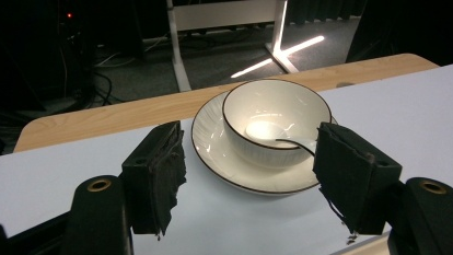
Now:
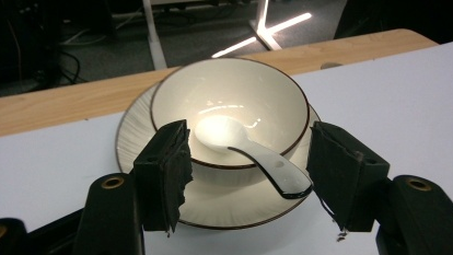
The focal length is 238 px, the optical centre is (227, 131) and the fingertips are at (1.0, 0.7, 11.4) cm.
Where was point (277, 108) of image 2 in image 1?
[307, 115]
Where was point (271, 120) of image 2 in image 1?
[303, 124]
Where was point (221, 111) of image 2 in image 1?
[264, 117]
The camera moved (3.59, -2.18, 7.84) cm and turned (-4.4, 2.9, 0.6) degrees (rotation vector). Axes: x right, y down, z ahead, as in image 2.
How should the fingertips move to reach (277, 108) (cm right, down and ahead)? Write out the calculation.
In image 1: (307, 115)
Lens distortion: small
Corrected for the turn = (307, 115) rotated by (4.4, -2.9, -0.6) degrees = (294, 96)
Disparity in x = 294 - 277 = 17 px
Pixels from centre = 294 - 227 = 67 px
Depth = (focal length * move right - pixels from centre * move ahead) / disparity = (238 * 3.59 - 67 * 7.84) / 17 = (854.42 - 525.28) / 17 = 329.14 / 17 = 19.4 cm
Right of the camera = (x - centre x) * depth / focal length = (277 - 227) * 19.4 / 238 = 4.1 cm
Down from the camera = (y - centre y) * depth / focal length = (108 - 131) * 19.4 / 238 = -1.9 cm
Offset = (right, down, depth) - fingertips = (4.1, -1.9, 19.4) - (1.0, 0.7, 11.4) = (3.1, -2.6, 8.0) cm
Would the fingertips close on that exact spot? no
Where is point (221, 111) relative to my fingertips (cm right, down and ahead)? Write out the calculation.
In image 1: (264, 117)
Lens distortion: small
Corrected for the turn = (264, 117) rotated by (4.4, -2.9, -0.6) degrees = (252, 98)
Disparity in x = 252 - 221 = 31 px
Pixels from centre = 252 - 227 = 25 px
Depth = (focal length * move right - pixels from centre * move ahead) / disparity = (238 * 3.59 - 25 * 7.84) / 31 = (854.42 - 196) / 31 = 658.42 / 31 = 21.2 cm
Right of the camera = (x - centre x) * depth / focal length = (221 - 227) * 21.2 / 238 = -0.5 cm
Down from the camera = (y - centre y) * depth / focal length = (111 - 131) * 21.2 / 238 = -1.8 cm
Offset = (right, down, depth) - fingertips = (-0.5, -1.8, 21.2) - (1.0, 0.7, 11.4) = (-1.5, -2.5, 9.8) cm
Would the fingertips close on that exact spot? no
